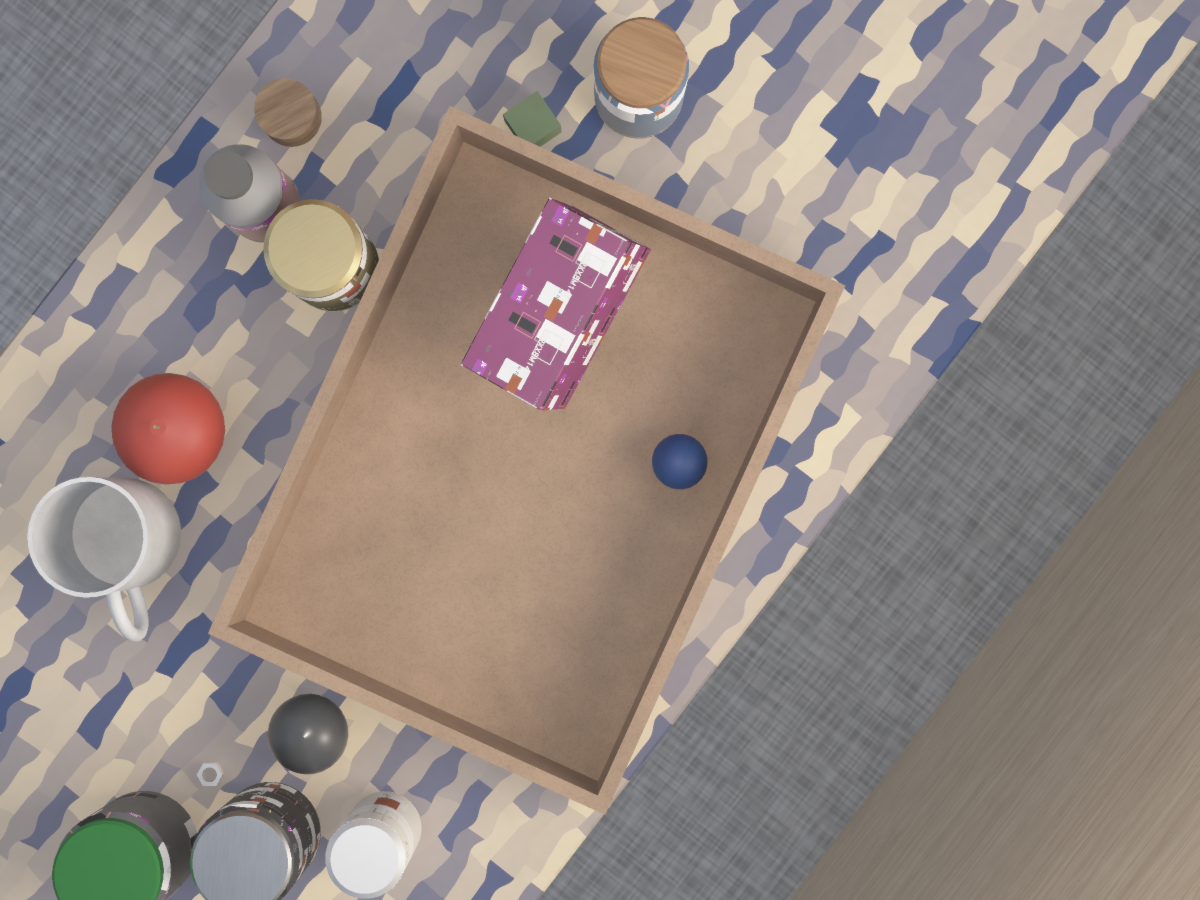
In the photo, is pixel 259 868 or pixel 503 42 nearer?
pixel 259 868

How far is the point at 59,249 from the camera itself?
247.0 cm

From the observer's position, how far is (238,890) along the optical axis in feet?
4.609

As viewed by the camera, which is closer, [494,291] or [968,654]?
[494,291]

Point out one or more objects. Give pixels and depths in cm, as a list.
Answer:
- nut [203,777]: 153.3 cm
- can [320,255]: 142.3 cm

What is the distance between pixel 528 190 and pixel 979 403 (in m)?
1.054

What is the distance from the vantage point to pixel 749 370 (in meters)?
1.541

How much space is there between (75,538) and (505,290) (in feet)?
1.242

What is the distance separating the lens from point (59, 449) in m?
1.543

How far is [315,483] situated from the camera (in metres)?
1.539

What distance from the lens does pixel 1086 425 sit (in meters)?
2.466

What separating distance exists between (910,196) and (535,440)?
1.064 feet

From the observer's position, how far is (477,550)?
1.538 metres

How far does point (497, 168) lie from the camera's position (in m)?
1.543

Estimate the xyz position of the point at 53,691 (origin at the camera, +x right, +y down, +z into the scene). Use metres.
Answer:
(-0.395, 0.174, 1.540)

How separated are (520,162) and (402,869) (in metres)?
0.499

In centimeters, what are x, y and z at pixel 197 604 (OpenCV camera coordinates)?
(-29.1, 11.2, 154.1)

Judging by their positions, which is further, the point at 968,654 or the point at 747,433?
the point at 968,654
